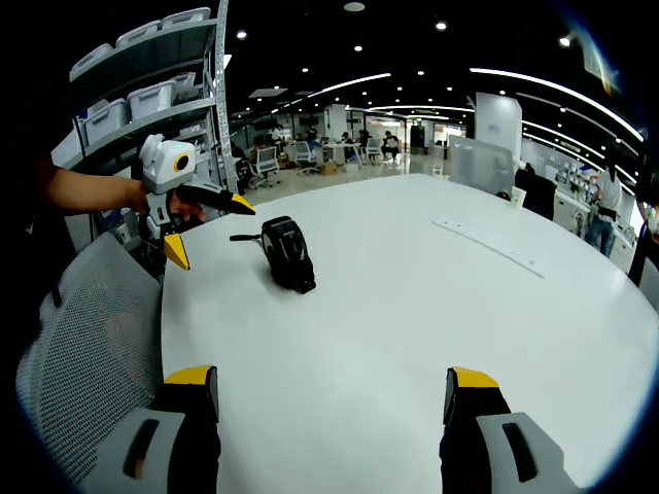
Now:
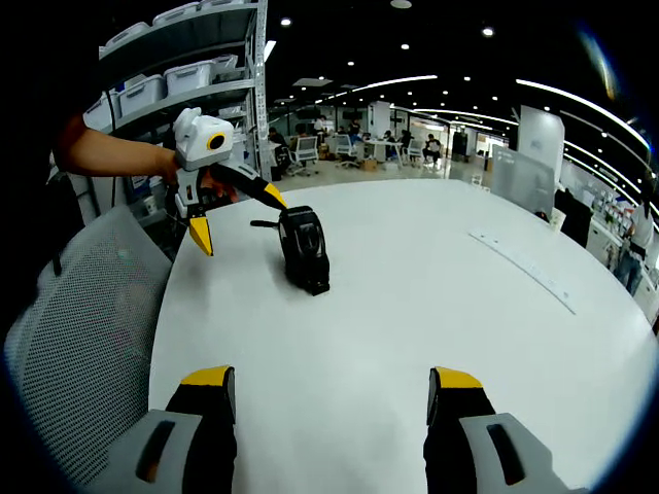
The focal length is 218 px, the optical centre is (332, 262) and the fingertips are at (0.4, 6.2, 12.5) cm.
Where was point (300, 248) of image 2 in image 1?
[286, 254]
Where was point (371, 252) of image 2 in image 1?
[347, 251]
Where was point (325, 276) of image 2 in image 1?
[311, 275]
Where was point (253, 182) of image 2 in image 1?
[220, 195]
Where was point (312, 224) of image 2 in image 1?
[294, 231]
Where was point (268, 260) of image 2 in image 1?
[253, 269]
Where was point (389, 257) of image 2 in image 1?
[365, 253]
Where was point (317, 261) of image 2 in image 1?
[302, 264]
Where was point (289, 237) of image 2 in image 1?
[275, 245]
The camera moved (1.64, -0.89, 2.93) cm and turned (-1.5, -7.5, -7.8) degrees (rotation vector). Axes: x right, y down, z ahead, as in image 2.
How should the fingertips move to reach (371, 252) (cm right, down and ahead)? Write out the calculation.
Match in image 1: (347, 251)
Lens distortion: small
With the camera's turn undone = (347, 251) rotated by (1.5, 7.5, 7.8) degrees = (378, 249)
Disparity in x = 378 - 371 = 7 px, too small to triangulate
Estimated depth: about 34.0 cm
Right of the camera = (x - centre x) * depth / focal length = (371 - 332) * 34.0 / 218 = 6.1 cm
Down from the camera = (y - centre y) * depth / focal length = (252 - 262) * 34.0 / 218 = -1.6 cm
From the fingertips = (right, down, depth) - fingertips = (6.1, -1.6, 34.0) - (0.4, 6.2, 12.5) = (5.7, -7.8, 21.5) cm
Between the fingers? no
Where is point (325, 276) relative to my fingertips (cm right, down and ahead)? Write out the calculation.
Match in image 1: (311, 275)
Lens distortion: small
With the camera's turn undone = (311, 275) rotated by (1.5, 7.5, 7.8) degrees = (338, 268)
Disparity in x = 338 - 325 = 13 px
Pixels from centre = 338 - 332 = 6 px
Depth = (focal length * move right - pixels from centre * move ahead) / disparity = (218 * 1.64 - 6 * 2.93) / 13 = (357.52 - 17.58) / 13 = 339.94 / 13 = 26.1 cm
Right of the camera = (x - centre x) * depth / focal length = (325 - 332) * 26.1 / 218 = -0.8 cm
Down from the camera = (y - centre y) * depth / focal length = (276 - 262) * 26.1 / 218 = 1.7 cm
From the fingertips = (right, down, depth) - fingertips = (-0.8, 1.7, 26.1) - (0.4, 6.2, 12.5) = (-1.2, -4.5, 13.6) cm
Between the fingers? no
